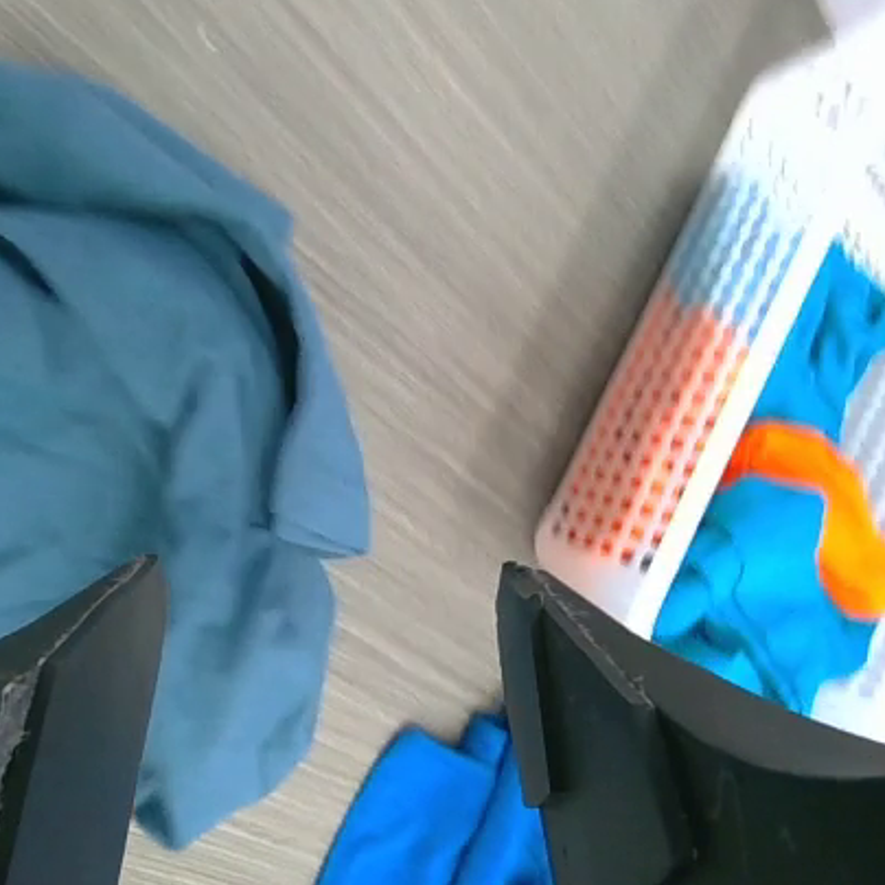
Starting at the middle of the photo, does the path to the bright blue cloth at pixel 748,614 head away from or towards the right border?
towards
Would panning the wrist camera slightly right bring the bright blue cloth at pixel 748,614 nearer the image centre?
yes
